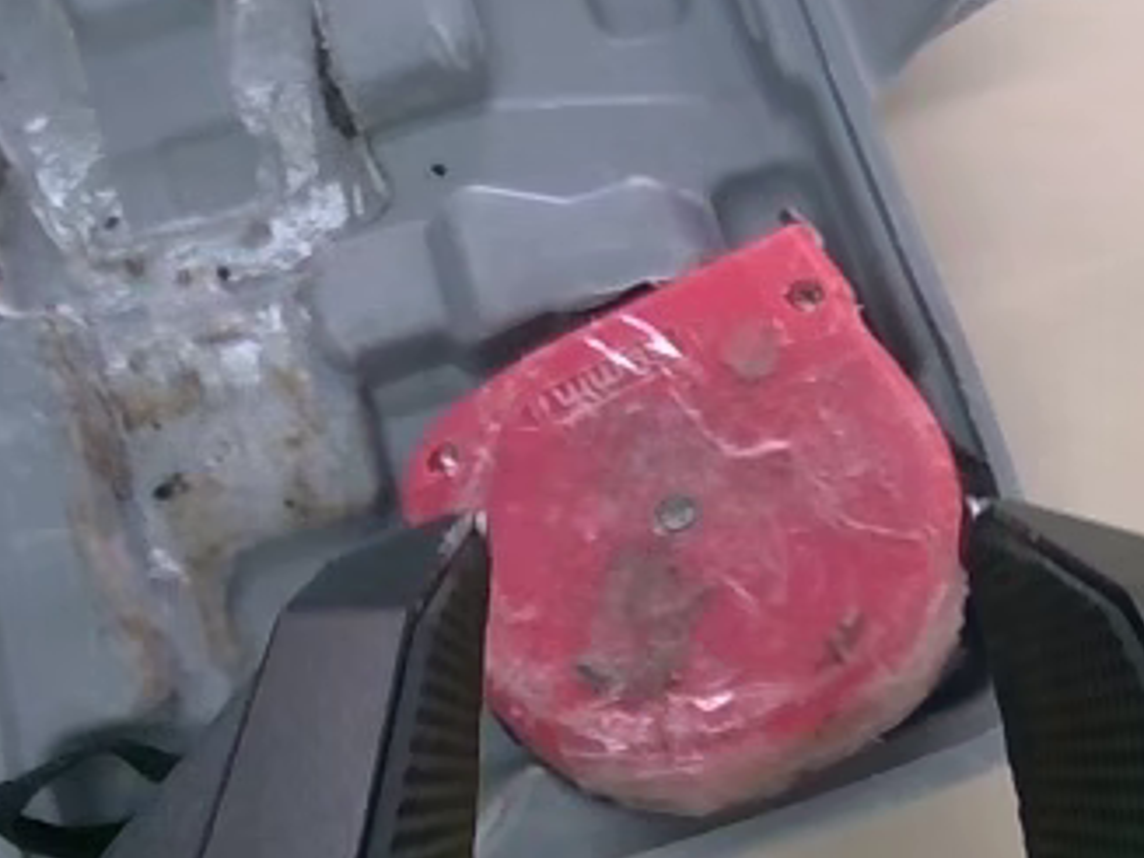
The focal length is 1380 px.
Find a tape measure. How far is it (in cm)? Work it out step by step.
Location: (701, 527)
Edge pixels: (586, 324), (822, 770)
Apparent size = √((822 - 586)² + (770 - 324)²) = 505 px
Real size ≈ 5.7 cm
Depth = focal length × real size / apparent size = 1380 × 5.7 / 505 = 15.6 cm
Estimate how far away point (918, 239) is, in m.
0.17
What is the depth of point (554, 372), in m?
0.16
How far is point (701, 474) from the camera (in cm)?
15.7
